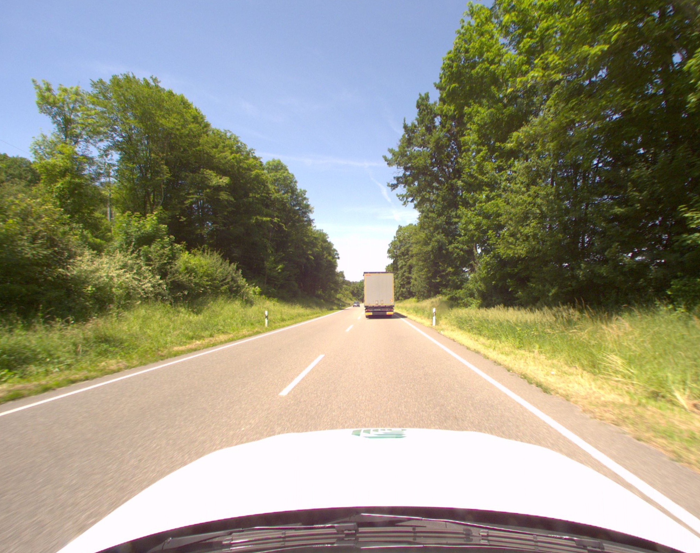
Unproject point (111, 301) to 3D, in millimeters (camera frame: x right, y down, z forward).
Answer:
(-11242, 1247, 17003)

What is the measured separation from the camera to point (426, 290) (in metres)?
51.9

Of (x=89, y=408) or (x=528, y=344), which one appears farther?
(x=528, y=344)

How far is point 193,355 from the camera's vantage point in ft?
34.5

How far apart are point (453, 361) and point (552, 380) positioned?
2.69m

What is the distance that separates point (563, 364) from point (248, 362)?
797cm

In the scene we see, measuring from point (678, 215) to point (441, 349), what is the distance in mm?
7464

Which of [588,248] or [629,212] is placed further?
[588,248]

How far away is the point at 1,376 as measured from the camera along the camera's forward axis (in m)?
7.97

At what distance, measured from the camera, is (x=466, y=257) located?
31.2 m

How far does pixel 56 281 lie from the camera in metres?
16.0

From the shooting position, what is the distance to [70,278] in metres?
15.6

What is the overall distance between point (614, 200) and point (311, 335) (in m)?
12.4

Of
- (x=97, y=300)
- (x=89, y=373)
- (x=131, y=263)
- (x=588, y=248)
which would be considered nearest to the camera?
(x=89, y=373)

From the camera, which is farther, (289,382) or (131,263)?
(131,263)

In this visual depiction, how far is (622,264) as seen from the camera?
10.6 metres

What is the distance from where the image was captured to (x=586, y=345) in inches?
300

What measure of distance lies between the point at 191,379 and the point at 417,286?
4636cm

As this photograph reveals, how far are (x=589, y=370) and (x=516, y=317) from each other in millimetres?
4344

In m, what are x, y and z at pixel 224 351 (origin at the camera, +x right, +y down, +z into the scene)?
(-3.94, 2.39, 10.94)

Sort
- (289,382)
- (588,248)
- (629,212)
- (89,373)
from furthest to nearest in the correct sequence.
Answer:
(588,248) > (629,212) > (89,373) > (289,382)

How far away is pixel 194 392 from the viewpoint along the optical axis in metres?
5.98

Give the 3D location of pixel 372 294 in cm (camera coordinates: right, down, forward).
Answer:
(193, 155, 2769)
